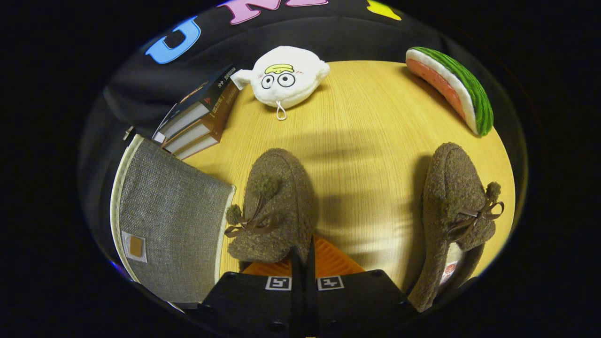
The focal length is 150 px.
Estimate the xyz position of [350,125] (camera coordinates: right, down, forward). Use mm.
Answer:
(75, -92, 228)

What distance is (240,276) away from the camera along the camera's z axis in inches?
2.46

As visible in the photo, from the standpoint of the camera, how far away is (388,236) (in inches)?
5.98

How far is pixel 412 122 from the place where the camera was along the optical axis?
19.8cm

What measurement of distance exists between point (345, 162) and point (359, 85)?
8.72 inches

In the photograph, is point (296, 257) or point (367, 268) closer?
point (296, 257)

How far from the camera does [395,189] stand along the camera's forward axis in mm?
171

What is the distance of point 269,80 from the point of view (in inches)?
8.52

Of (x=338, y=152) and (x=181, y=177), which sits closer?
(x=181, y=177)

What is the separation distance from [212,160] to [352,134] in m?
0.28

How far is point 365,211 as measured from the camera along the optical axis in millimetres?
173

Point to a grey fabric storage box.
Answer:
[173, 220]

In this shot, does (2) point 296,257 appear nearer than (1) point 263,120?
Yes

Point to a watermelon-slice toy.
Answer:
[450,87]

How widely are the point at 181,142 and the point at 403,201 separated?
43.9 centimetres

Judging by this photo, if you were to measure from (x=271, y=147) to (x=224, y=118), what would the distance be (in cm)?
19.3

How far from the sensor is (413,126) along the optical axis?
194 millimetres

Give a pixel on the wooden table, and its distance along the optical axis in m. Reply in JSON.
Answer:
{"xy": [366, 141], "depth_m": 0.210}

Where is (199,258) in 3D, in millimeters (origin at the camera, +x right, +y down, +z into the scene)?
(-147, 135, 145)

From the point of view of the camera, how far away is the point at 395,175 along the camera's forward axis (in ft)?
0.58
